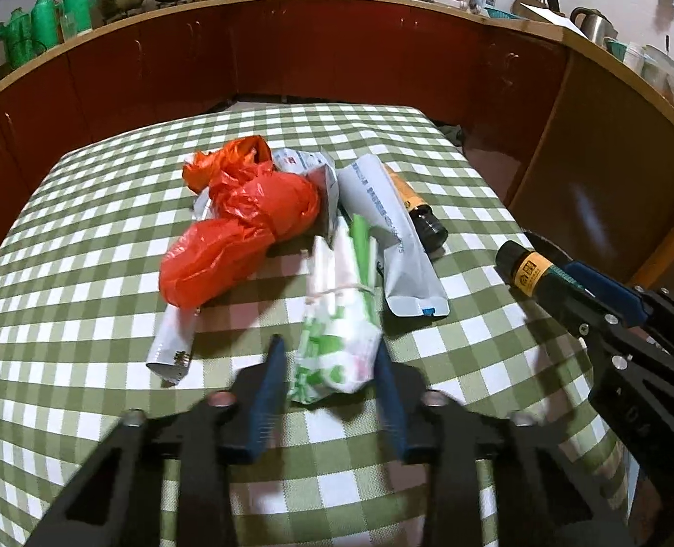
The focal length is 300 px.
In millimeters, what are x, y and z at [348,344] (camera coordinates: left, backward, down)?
(-4, -102, 25)

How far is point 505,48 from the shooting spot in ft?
2.23

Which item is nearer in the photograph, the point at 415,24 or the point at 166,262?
the point at 166,262

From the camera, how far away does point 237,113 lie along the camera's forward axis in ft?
0.96

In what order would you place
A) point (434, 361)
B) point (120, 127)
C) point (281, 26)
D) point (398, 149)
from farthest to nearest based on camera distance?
point (281, 26), point (120, 127), point (398, 149), point (434, 361)

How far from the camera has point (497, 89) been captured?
0.80 meters

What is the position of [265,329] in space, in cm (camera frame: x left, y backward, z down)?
(3.4, -13.5, 2.7)

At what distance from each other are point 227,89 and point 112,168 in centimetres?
175.6

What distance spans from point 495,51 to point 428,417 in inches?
51.66

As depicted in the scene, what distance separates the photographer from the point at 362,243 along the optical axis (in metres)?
0.13

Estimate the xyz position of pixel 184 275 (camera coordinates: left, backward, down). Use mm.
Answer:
(58, -102, 1)

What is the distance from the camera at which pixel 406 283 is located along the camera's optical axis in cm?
13.4

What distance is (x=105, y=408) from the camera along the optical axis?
0.10 meters

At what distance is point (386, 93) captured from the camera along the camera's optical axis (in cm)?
145.2

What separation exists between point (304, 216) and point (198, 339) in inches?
3.17

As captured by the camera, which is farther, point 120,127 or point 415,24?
point 415,24

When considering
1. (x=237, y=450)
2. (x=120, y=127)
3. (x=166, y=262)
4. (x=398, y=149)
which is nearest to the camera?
(x=237, y=450)

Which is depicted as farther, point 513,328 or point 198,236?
point 513,328

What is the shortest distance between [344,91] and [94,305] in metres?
1.76

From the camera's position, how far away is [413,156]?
0.24 meters

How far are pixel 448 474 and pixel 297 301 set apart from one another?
0.11 metres

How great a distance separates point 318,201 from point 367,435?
0.12 meters

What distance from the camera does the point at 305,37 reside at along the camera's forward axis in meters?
1.27
